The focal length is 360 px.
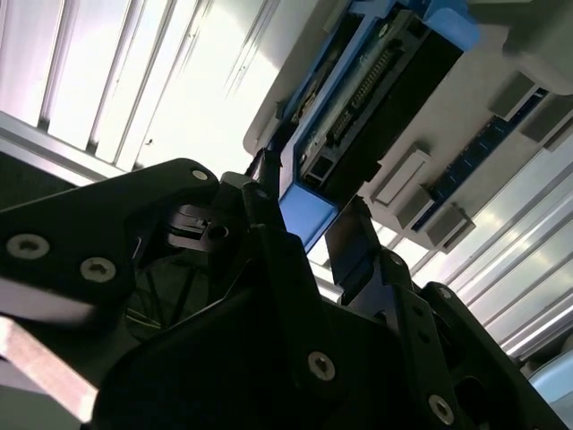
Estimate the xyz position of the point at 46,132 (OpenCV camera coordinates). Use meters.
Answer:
(-0.198, -0.067, 0.292)

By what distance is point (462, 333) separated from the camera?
4.00 inches

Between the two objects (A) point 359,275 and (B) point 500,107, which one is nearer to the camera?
(A) point 359,275

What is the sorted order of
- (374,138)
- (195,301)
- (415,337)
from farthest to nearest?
(195,301) → (374,138) → (415,337)

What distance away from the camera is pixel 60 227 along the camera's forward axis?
68 millimetres

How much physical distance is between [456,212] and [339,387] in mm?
280

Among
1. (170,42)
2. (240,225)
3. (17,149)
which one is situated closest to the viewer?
(240,225)

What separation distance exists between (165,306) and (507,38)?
4.675ft

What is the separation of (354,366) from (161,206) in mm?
59

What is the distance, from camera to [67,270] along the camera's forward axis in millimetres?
61

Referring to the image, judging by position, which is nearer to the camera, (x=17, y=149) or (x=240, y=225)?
(x=240, y=225)

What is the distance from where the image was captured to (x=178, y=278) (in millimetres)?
1375

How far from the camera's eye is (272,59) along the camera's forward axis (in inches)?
10.22

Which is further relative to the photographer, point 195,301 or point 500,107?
point 195,301

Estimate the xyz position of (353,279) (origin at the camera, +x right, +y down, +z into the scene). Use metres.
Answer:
(0.024, 0.023, 0.123)

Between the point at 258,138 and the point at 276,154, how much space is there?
0.143 meters

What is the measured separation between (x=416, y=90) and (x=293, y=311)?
8.7 cm

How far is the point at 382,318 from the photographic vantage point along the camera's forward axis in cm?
9.6

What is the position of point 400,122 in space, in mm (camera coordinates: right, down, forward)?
(41, -32, 124)

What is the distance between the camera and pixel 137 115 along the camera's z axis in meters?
0.284

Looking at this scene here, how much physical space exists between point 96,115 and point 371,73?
24.6cm

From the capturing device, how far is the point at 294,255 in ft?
0.288

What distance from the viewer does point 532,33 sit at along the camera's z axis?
12.1 cm
